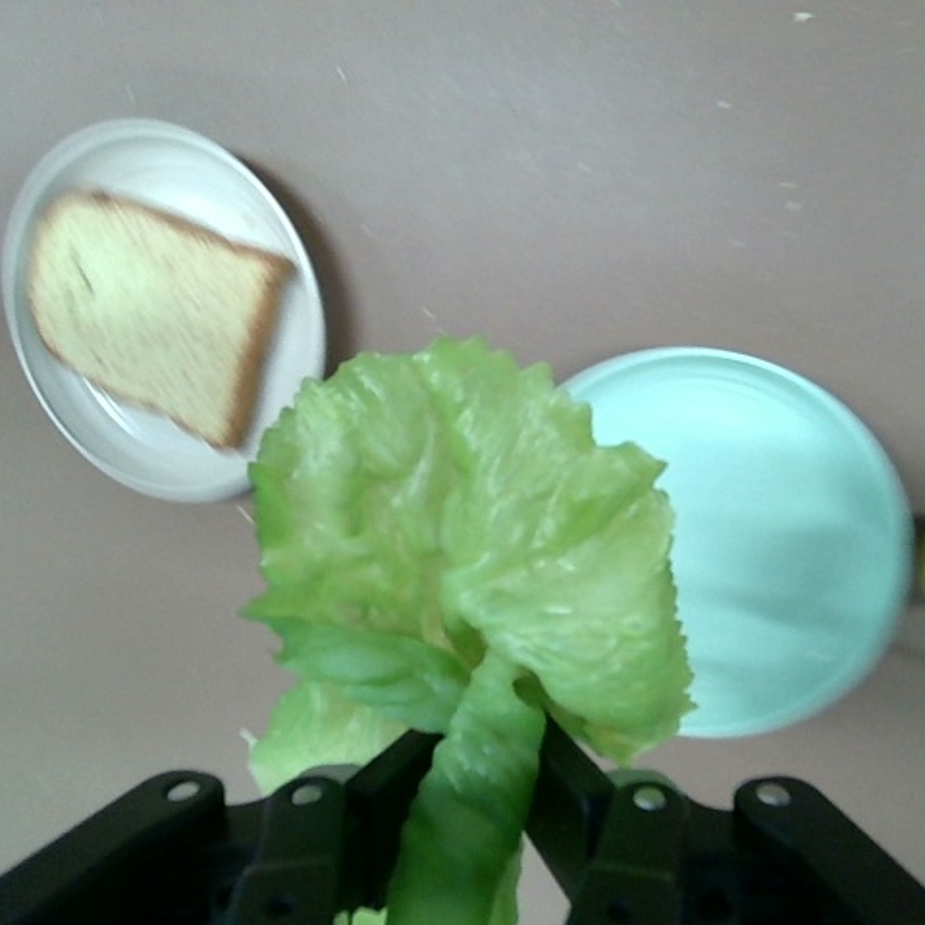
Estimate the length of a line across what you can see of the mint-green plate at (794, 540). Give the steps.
True size ≈ 18.4 cm
Opposite edges: (706, 349), (824, 708)
Apparent size = sqrt((824 - 706)^2 + (708 - 349)^2) = 378 px
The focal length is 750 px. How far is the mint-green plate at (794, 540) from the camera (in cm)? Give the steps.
Depth = focal length * true size / apparent size = 750 * 18.4 / 378 = 36.5 cm
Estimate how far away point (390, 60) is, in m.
0.369
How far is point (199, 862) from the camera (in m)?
0.100
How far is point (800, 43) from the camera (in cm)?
32.4
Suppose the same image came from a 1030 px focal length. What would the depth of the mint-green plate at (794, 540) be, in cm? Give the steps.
Depth = focal length * true size / apparent size = 1030 * 18.4 / 378 = 50.1 cm
